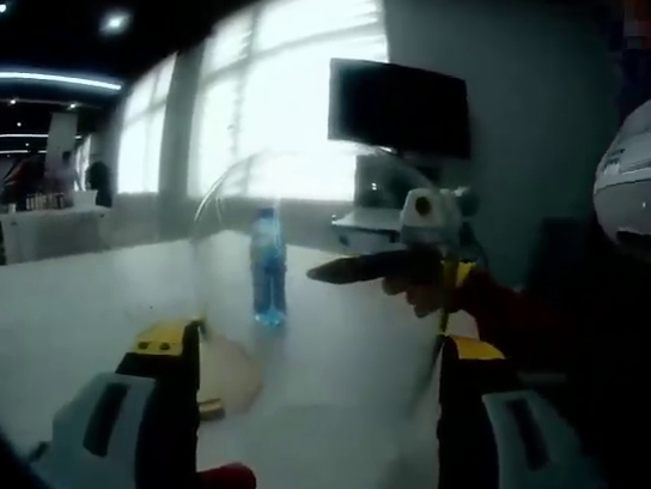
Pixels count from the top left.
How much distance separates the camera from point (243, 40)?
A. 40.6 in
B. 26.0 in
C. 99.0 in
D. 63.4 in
D
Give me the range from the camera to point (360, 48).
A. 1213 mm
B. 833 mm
A
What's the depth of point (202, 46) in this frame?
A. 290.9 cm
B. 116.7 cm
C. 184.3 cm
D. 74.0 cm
C
